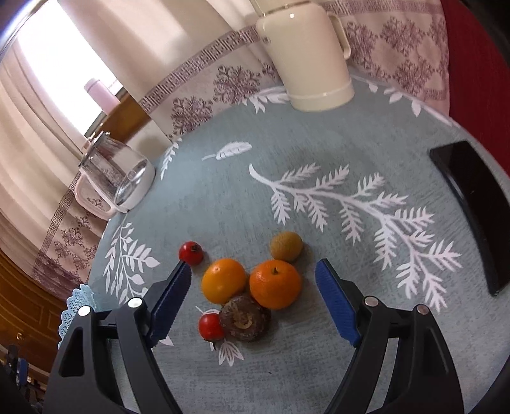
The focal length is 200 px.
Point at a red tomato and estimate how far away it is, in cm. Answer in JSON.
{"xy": [190, 252], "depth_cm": 21.0}
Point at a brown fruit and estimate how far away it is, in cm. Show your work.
Position in the image: (286, 246)
Edge pixels: (270, 242), (301, 249)
Size in pixels = sqrt((301 - 270)**2 + (249 - 242)**2) = 32 px
Physical size ~ 2.7 cm
Depth = focal length * physical size / size in pixels = 200 * 2.7 / 32 = 16.9 cm
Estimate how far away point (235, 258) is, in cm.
20.2
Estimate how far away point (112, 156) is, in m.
0.373
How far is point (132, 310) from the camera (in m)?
0.061
